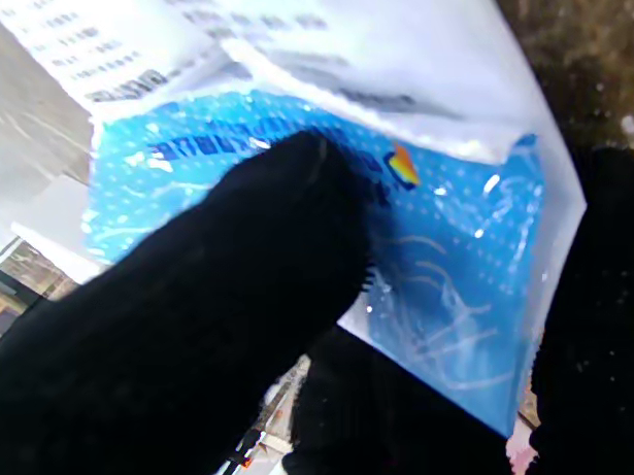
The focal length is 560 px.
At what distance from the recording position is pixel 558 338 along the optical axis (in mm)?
84

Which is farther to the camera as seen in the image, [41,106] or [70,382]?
[41,106]

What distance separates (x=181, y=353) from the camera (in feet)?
0.203

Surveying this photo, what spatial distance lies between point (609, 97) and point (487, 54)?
18 millimetres

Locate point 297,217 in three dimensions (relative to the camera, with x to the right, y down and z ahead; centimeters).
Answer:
(-0.2, -0.2, 7.4)

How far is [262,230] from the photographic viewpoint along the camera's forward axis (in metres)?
0.072

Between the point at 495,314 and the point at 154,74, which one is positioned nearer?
the point at 495,314

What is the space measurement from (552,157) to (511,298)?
0.070ft

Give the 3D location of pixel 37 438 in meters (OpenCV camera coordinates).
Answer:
(-0.025, 0.018, 0.056)

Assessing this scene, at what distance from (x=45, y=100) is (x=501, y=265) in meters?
0.170

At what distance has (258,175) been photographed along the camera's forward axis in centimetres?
7.9

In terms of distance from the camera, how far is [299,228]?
0.074 metres

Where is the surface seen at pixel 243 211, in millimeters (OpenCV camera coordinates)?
(-8, -3, 73)

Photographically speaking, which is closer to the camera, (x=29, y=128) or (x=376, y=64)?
(x=376, y=64)

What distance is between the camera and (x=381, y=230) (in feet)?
0.300

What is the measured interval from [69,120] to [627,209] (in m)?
0.180

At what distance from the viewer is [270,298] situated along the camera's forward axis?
6.9 centimetres

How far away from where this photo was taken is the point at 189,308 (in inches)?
2.52

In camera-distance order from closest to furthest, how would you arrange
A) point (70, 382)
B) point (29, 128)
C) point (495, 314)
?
point (70, 382) < point (495, 314) < point (29, 128)

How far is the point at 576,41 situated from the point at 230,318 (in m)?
0.054

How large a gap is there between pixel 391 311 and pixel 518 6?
1.98 inches

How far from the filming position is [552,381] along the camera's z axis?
8.4 centimetres

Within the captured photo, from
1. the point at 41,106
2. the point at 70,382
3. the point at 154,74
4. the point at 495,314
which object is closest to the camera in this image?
the point at 70,382
